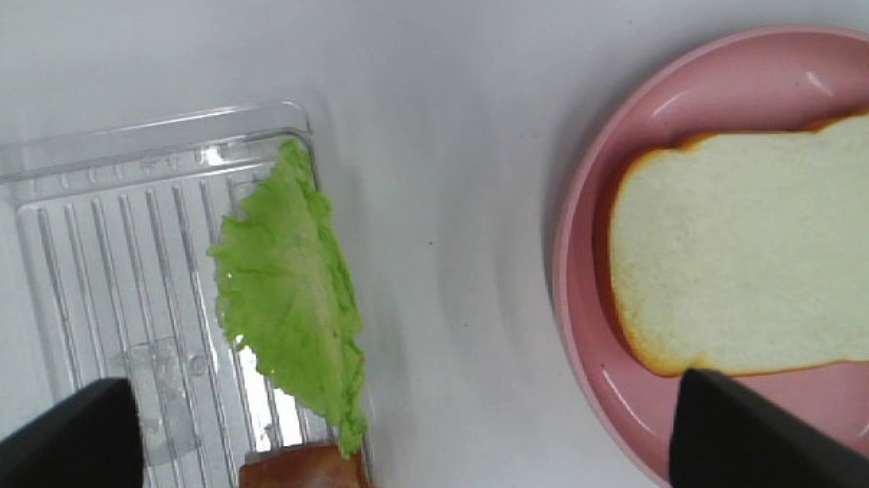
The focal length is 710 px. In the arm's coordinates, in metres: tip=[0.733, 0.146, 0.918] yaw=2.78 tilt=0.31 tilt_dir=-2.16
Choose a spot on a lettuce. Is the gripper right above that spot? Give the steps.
Lettuce: at (285, 291)
Going straight down, the gripper lands at: (364, 284)
Offset right in the image ~ -0.033 m
Offset up in the image ~ -0.001 m
Image right, in the arm's axes = (cos(yaw), sin(yaw)) = (cos(2.78), sin(2.78)) = (-0.935, 0.354)
Image up, in the arm's axes = (-sin(yaw), cos(yaw)) = (-0.354, -0.935)
Move = offset right * image right + offset up * image up = -0.033 * (-0.935, 0.354) + (-0.001) * (-0.354, -0.935) = (0.031, -0.011) m
Target = tip + move = (0.733, 0.146) + (0.031, -0.011) = (0.764, 0.135) m
Distance to move = sqrt(0.031**2 + (-0.011)**2) = 0.033 m
Lined up (within 0.02 m)? 0.033 >= 0.02, so no
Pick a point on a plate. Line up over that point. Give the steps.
Plate: at (787, 75)
Going straight down, the gripper lands at: (364, 284)
Offset right in the image ~ 0.180 m
Offset up in the image ~ 0.094 m
Image right, in the arm's axes = (cos(yaw), sin(yaw)) = (cos(2.78), sin(2.78)) = (-0.935, 0.354)
Image up, in the arm's axes = (-sin(yaw), cos(yaw)) = (-0.354, -0.935)
Move = offset right * image right + offset up * image up = 0.180 * (-0.935, 0.354) + 0.094 * (-0.354, -0.935) = (-0.202, -0.024) m
Target = tip + move = (0.733, 0.146) + (-0.202, -0.024) = (0.531, 0.122) m
Distance to move = sqrt((-0.202)**2 + (-0.024)**2) = 0.203 m
Already lined up (within 0.02 m)? 0.203 >= 0.02, so no
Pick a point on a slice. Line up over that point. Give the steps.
Slice: at (740, 239)
Going straight down, the gripper lands at: (364, 284)
Offset right in the image ~ 0.152 m
Offset up in the image ~ 0.023 m
Image right, in the arm's axes = (cos(yaw), sin(yaw)) = (cos(2.78), sin(2.78)) = (-0.935, 0.354)
Image up, in the arm's axes = (-sin(yaw), cos(yaw)) = (-0.354, -0.935)
Move = offset right * image right + offset up * image up = 0.152 * (-0.935, 0.354) + 0.023 * (-0.354, -0.935) = (-0.150, 0.032) m
Target = tip + move = (0.733, 0.146) + (-0.150, 0.032) = (0.583, 0.178) m
Distance to move = sqrt((-0.150)**2 + 0.032**2) = 0.153 m
Already lined up (within 0.02 m)? 0.153 >= 0.02, so no
